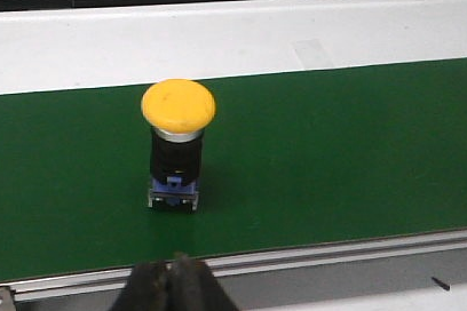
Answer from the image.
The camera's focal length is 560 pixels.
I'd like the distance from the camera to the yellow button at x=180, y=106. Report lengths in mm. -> approximately 276 mm
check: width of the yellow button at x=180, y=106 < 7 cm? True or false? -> true
